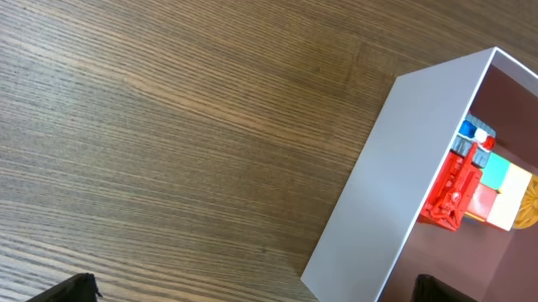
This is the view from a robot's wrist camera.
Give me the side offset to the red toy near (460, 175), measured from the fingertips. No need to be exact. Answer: 14cm right
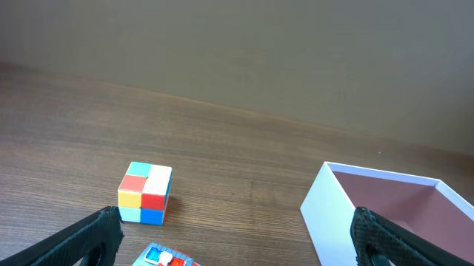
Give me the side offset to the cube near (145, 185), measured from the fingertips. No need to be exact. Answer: 10cm left
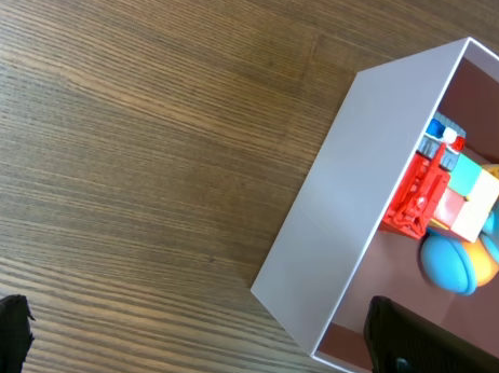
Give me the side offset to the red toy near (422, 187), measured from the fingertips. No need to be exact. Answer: 14cm right
